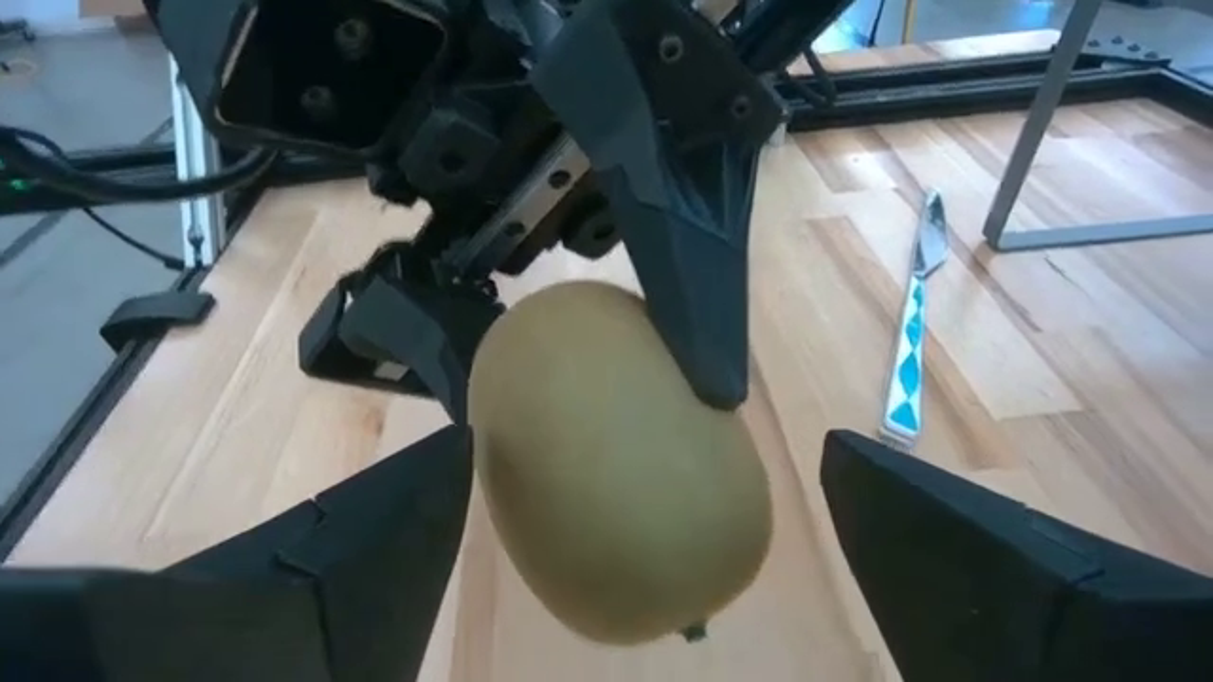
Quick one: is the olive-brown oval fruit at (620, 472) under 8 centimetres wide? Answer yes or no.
Yes
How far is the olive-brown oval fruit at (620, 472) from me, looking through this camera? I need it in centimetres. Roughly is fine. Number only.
9
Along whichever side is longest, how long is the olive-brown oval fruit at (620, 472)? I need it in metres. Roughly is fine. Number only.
0.06
